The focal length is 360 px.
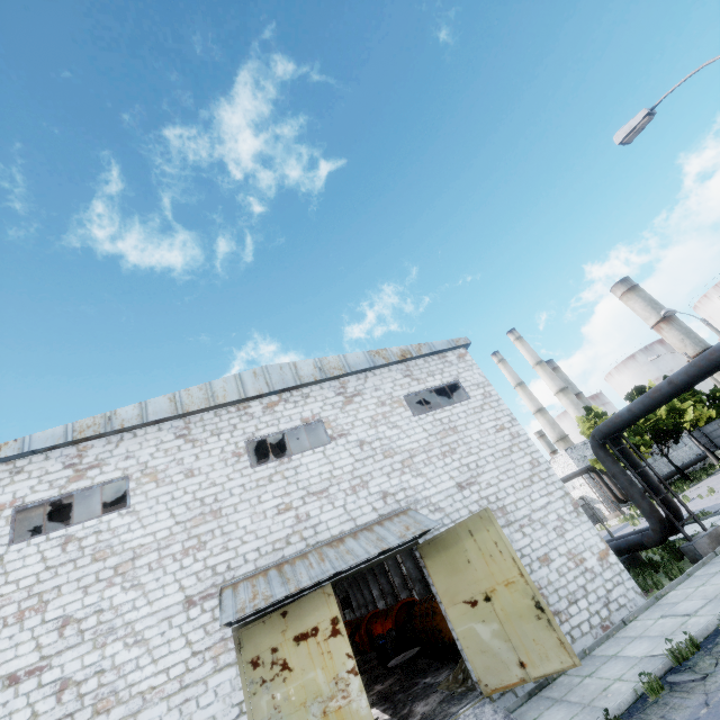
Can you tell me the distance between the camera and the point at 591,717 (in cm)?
726

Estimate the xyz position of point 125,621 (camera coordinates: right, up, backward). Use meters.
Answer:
(-5.96, -6.65, -9.15)

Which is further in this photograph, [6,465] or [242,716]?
[6,465]

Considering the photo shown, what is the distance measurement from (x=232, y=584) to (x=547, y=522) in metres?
10.5

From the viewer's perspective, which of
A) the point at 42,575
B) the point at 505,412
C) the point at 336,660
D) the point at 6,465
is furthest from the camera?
the point at 505,412

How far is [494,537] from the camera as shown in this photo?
33.3 ft

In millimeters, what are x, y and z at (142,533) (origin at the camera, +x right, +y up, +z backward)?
(-6274, -5009, -10375)

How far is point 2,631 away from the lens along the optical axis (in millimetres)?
8656

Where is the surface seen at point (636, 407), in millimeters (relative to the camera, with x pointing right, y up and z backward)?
(10339, -1790, -13477)

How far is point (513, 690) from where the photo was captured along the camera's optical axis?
9.66m

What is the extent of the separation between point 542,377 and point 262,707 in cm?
6729

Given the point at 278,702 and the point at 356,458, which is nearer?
the point at 278,702

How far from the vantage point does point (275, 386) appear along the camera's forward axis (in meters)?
13.8

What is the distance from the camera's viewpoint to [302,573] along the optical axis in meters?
9.55

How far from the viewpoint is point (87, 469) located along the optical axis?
439 inches

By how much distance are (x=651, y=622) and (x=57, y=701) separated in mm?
15043

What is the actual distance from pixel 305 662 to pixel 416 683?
7868 mm

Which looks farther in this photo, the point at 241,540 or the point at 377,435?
the point at 377,435

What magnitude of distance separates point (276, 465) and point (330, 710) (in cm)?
637

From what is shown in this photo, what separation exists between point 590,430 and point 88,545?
134ft

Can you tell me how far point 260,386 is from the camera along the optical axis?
13.7m

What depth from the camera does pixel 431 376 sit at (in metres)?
15.9

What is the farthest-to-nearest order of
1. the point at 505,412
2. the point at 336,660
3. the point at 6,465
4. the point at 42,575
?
the point at 505,412, the point at 6,465, the point at 42,575, the point at 336,660
